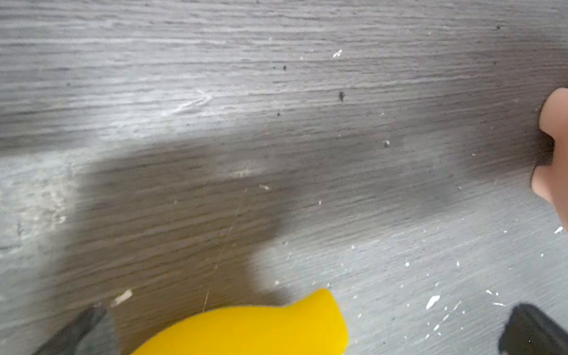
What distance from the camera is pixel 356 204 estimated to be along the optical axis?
19.4 centimetres

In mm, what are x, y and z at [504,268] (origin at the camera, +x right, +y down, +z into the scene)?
(158, 58, 303)

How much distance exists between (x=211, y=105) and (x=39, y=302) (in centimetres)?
8.0

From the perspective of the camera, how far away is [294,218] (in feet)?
0.591

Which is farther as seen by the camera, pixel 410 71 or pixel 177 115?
pixel 410 71

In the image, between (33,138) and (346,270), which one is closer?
(33,138)

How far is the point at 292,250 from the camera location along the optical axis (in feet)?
0.618

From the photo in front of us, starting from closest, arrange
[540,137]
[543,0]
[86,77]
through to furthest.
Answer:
[86,77]
[543,0]
[540,137]

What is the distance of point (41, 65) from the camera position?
0.109m

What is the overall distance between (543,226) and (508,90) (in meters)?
0.140

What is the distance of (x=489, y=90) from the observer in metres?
0.204

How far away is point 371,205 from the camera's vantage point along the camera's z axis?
0.200 metres

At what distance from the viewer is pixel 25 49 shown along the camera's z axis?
0.106 meters

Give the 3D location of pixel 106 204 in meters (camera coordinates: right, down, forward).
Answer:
(-0.056, 0.007, 0.138)

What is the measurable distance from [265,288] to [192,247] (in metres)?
0.045

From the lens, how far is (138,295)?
160mm

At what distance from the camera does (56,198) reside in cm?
12.9

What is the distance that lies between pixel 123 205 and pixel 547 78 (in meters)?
0.228

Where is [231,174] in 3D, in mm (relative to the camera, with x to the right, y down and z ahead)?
(-19, -2, 154)

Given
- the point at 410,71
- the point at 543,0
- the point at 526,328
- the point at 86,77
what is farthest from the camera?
the point at 543,0

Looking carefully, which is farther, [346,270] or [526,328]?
[346,270]

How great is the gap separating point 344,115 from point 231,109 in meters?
0.050

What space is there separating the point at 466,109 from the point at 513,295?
0.193 meters
